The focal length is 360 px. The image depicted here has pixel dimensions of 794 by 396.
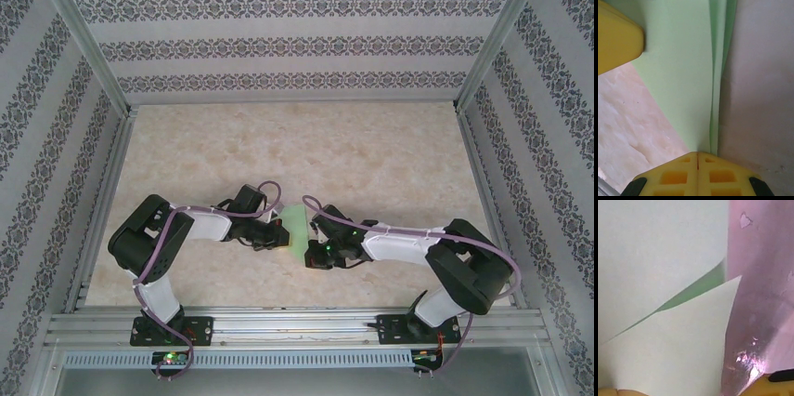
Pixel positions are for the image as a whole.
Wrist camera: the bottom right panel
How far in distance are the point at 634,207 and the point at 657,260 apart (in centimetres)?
1.7

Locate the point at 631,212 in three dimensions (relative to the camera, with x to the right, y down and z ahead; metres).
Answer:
(-0.014, -0.019, 0.080)

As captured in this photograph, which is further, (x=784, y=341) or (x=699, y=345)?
(x=784, y=341)

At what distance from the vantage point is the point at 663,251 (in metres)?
0.095

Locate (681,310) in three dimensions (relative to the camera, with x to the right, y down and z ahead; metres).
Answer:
(-0.005, 0.004, 0.111)

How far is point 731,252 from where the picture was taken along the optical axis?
0.135m

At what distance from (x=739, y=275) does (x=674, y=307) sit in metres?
0.047

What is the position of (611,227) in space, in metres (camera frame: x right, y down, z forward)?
(-0.018, -0.015, 0.075)

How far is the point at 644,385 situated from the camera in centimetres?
10.6

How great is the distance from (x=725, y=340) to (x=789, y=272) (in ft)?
0.236

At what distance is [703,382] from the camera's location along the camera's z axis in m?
0.140

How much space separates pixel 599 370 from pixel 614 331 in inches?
0.40

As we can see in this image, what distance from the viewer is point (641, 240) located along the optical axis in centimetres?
8.6

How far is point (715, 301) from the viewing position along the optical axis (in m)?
0.131

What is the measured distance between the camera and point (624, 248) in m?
0.081

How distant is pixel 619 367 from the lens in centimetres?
9.3

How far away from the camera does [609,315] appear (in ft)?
0.273
